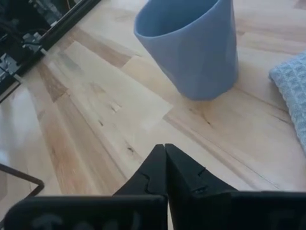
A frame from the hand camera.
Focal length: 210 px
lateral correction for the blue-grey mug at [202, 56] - Right
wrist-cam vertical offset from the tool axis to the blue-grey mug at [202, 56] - Up by 1.6 inches
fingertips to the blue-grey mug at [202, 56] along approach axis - 3.5 inches
